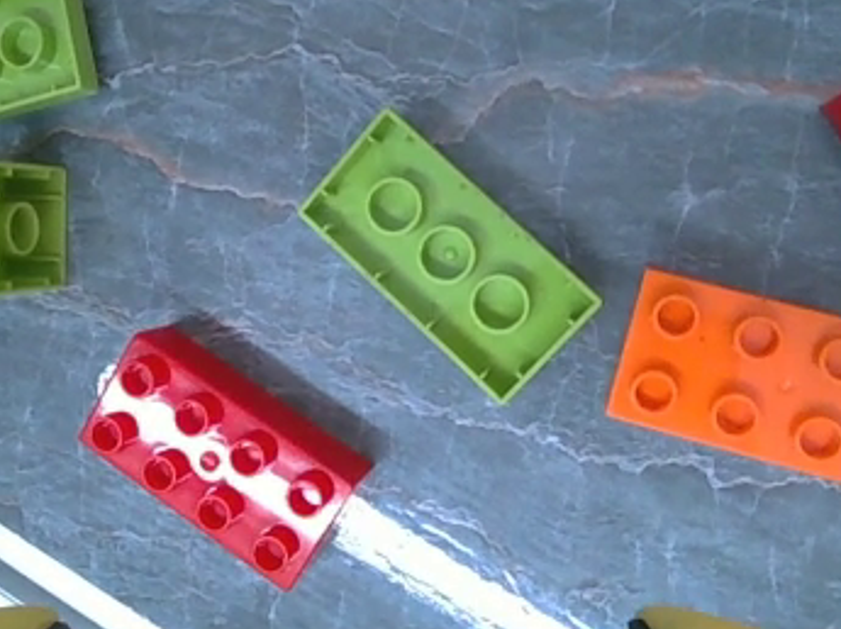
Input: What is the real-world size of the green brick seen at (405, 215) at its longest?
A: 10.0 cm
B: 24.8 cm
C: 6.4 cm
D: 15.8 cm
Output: C
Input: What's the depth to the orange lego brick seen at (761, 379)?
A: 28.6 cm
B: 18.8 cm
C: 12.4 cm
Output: B
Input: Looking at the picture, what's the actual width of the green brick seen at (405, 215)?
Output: 3.2 cm
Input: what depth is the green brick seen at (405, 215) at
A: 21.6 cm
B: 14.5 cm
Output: A
